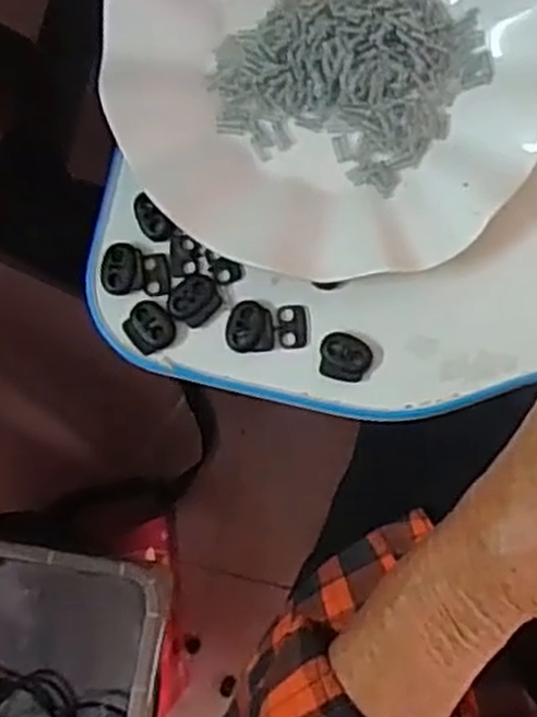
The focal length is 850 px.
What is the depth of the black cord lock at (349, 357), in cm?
34.9
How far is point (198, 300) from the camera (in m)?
0.352
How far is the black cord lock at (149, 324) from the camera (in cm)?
35.4
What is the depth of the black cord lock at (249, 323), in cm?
35.3
